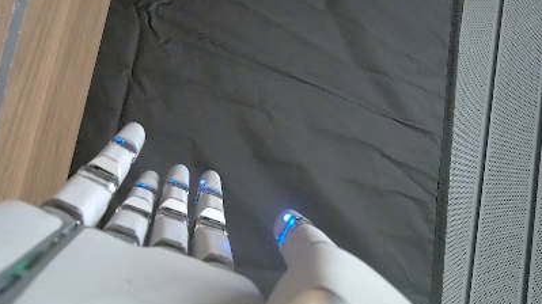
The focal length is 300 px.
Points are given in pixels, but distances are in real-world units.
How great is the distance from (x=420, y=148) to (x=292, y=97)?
1.151ft

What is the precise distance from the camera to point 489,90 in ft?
4.929

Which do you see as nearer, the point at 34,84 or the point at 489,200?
the point at 34,84

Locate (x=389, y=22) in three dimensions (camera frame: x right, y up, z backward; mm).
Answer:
(276, 286, -804)

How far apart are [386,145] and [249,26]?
0.395 meters

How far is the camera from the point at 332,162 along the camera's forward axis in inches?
26.33

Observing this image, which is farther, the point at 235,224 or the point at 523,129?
the point at 523,129

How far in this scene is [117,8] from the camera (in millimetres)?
516

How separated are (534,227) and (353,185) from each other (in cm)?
96.7

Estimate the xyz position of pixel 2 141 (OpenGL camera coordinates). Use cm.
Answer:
(-22.4, 0.9, -22.0)

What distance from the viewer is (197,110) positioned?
0.555 m

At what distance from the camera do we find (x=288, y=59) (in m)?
0.663

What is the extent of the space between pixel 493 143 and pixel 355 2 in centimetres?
101.3

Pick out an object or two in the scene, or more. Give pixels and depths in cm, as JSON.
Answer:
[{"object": "black curtain", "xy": [313, 73], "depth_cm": 68.3}]

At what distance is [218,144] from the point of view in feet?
1.846

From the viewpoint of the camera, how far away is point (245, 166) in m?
0.580

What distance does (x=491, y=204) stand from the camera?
1.379m

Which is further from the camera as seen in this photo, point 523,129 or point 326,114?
point 523,129
